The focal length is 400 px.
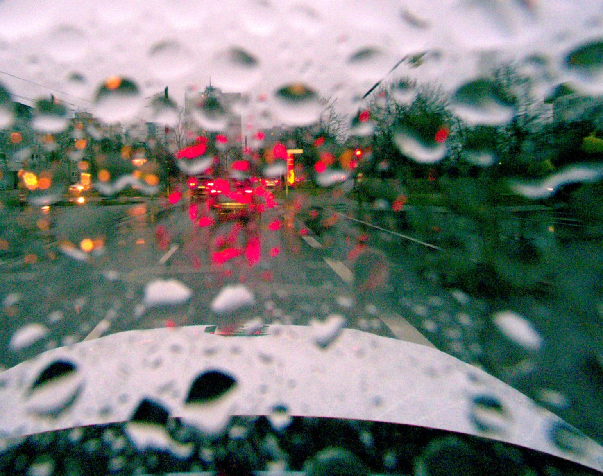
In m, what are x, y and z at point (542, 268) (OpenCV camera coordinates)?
(3.68, 0.40, 7.18)

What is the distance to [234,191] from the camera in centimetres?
1288

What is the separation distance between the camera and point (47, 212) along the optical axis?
19.7m

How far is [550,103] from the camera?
2699 cm

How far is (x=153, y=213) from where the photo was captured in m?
26.3

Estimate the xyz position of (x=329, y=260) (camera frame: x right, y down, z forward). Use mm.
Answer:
(447, 377, 7556)

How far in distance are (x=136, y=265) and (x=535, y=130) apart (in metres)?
27.7

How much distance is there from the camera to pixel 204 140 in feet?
143

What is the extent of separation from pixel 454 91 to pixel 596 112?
30.6 m

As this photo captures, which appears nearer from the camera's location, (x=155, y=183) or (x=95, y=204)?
(x=95, y=204)

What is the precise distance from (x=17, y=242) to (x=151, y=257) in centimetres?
2021

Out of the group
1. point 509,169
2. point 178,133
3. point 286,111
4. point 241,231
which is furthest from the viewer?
point 509,169

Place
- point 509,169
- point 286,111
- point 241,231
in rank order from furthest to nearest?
1. point 509,169
2. point 286,111
3. point 241,231

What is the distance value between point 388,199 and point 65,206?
18.7m

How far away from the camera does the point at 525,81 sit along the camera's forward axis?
27.2m

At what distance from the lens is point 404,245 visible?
914cm

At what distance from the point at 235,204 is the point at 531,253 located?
7.90m

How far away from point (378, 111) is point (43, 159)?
115 feet

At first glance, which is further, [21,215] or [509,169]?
[509,169]

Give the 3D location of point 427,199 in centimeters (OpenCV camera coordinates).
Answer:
(720, -238, 2501)

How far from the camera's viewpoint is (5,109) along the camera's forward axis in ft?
203

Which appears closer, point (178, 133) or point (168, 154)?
point (168, 154)

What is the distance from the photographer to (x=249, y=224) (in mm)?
13038
